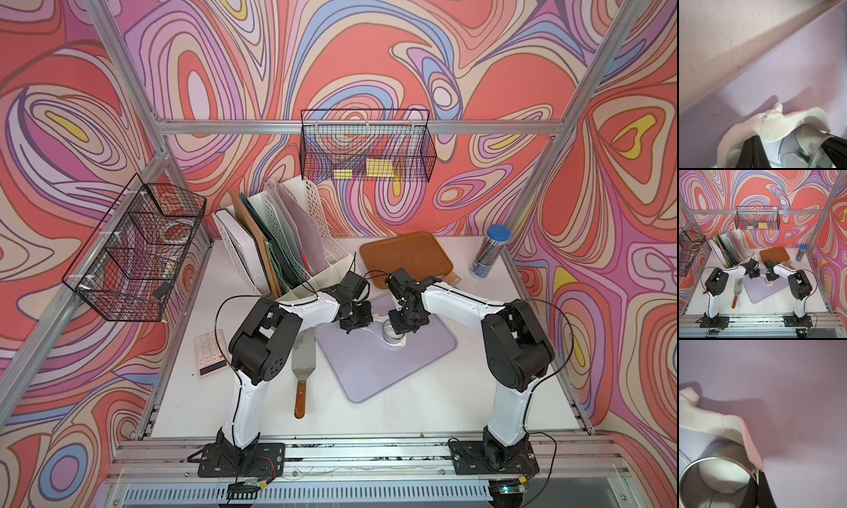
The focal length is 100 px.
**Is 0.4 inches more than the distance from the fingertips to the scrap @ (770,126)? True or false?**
false

